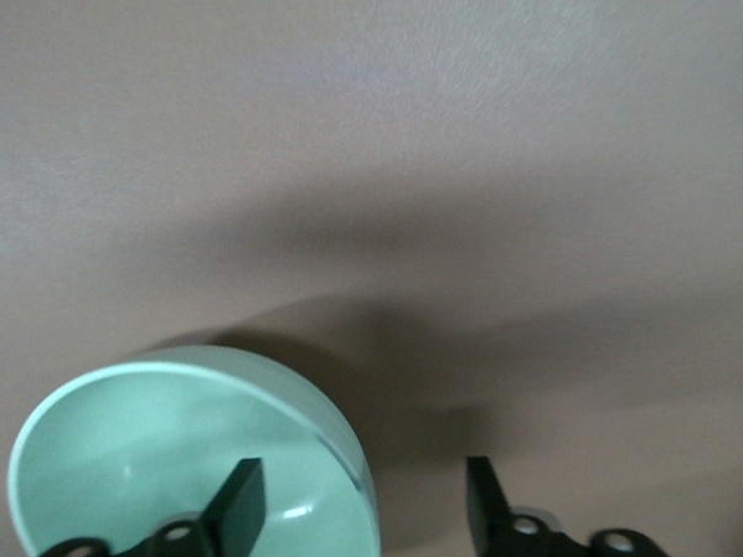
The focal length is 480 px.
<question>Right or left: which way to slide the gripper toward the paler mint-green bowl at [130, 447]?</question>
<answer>That's left.</answer>
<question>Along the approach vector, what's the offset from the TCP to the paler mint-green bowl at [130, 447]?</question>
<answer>It's 4.5 cm.</answer>
